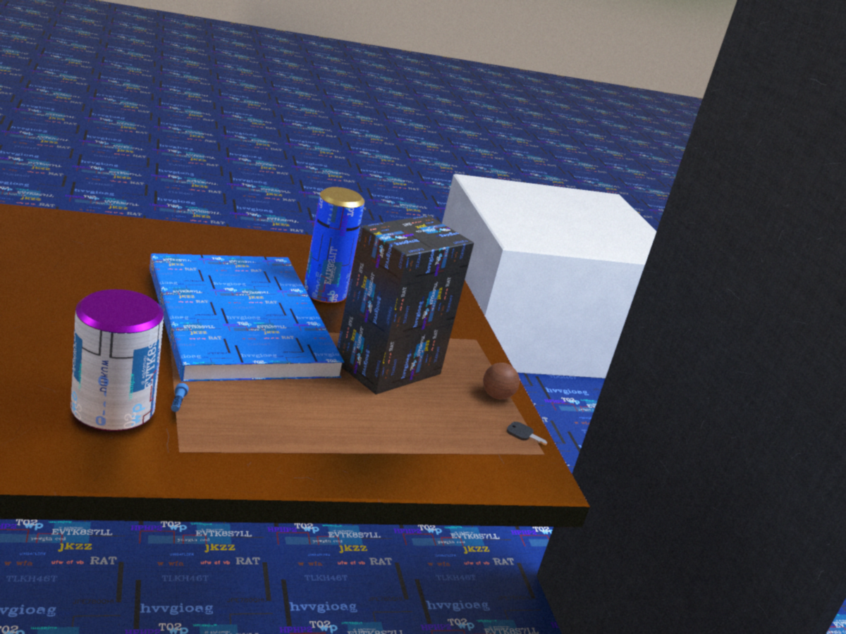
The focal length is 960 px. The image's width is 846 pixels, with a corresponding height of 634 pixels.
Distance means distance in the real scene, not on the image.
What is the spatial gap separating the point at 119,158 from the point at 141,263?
215.6 cm

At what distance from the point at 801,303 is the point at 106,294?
0.783 meters

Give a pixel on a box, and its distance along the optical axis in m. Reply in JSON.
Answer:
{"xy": [402, 301], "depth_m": 0.967}

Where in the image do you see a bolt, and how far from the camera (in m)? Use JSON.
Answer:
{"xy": [179, 396], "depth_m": 0.920}

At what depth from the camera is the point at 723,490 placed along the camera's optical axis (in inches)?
49.64

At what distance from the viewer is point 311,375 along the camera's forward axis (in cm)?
101.5

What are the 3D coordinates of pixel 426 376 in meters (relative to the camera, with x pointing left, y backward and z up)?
(-0.003, -1.059, -0.065)

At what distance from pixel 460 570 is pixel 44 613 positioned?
710 mm

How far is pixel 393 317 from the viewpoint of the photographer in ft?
3.181

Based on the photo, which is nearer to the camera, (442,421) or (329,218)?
(442,421)

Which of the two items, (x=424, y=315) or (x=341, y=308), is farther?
(x=341, y=308)

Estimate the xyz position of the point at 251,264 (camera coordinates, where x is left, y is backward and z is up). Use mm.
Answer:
(209, -1174, 64)

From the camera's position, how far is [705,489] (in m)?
1.300

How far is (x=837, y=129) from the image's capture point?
3.625 ft

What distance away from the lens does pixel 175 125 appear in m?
3.551

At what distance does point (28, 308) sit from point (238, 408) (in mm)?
270

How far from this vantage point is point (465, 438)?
3.202 feet

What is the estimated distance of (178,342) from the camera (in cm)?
98.4
